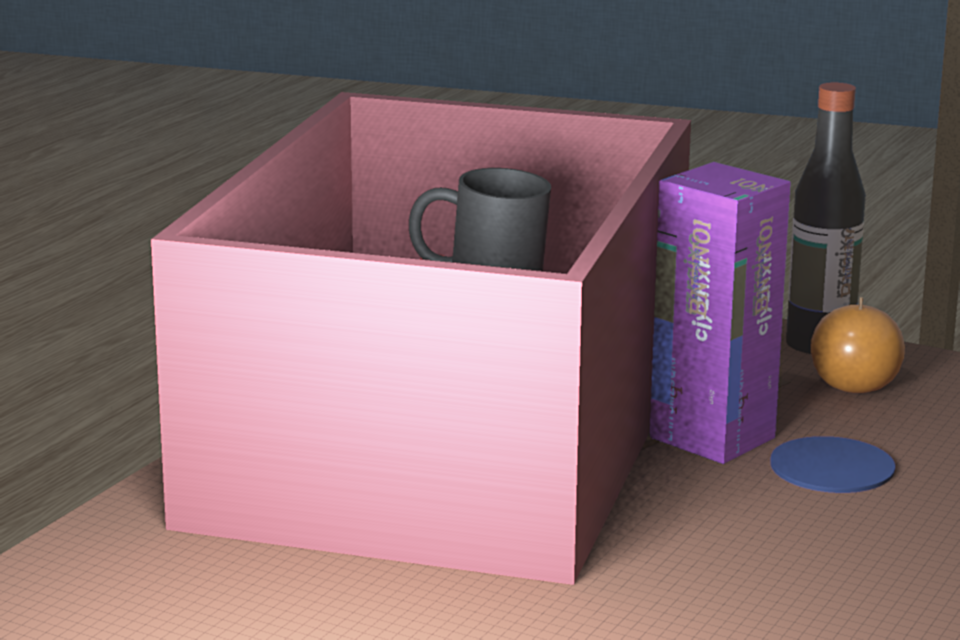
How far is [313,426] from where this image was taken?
58.57 inches

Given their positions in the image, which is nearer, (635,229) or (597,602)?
(597,602)

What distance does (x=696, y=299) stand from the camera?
5.362 feet

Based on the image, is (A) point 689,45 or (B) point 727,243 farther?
(A) point 689,45

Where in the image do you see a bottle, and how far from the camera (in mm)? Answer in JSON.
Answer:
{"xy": [826, 221], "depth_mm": 1828}

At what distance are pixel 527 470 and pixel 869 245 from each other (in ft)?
10.041

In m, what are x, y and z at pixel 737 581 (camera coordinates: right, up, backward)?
(0.177, -0.180, -1.483)

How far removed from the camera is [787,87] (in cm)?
528.7

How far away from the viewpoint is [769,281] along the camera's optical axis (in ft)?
5.387

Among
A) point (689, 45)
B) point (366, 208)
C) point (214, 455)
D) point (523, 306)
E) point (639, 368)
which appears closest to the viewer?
point (523, 306)

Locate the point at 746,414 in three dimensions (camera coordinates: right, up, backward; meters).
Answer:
(0.205, -0.073, -1.665)

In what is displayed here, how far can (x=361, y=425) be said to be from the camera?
1477mm

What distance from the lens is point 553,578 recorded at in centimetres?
147.9

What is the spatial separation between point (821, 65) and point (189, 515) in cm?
392.0

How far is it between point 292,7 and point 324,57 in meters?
0.152

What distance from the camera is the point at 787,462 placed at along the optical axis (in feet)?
5.431

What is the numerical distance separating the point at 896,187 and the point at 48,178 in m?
1.878

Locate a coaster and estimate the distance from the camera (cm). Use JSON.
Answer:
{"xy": [832, 464], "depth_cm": 165.3}

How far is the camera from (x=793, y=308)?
1874 mm
